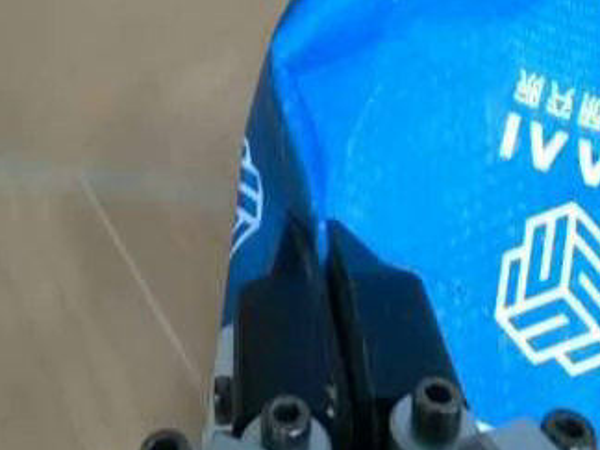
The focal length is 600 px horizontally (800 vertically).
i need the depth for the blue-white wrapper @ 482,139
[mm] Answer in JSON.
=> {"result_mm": 137}
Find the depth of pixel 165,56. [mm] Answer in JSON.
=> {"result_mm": 293}
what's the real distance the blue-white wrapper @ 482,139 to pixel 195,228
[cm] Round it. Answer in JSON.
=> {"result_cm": 15}
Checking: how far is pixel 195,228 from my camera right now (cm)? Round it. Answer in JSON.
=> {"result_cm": 26}
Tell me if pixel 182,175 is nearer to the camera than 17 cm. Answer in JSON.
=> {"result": false}
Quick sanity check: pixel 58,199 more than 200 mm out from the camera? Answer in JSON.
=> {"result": true}
